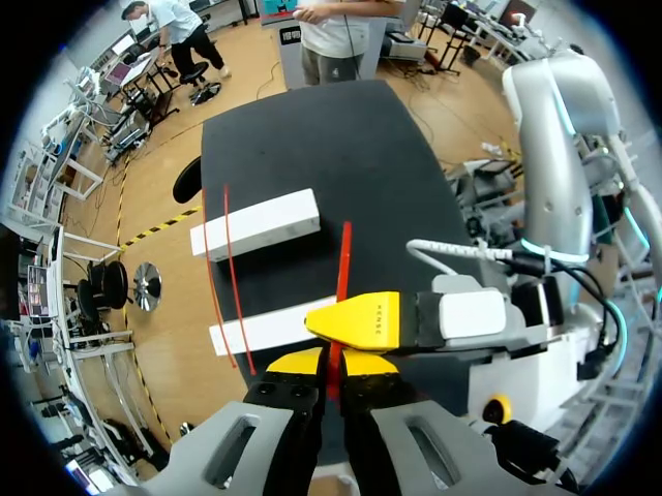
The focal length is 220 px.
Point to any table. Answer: column 309, row 145
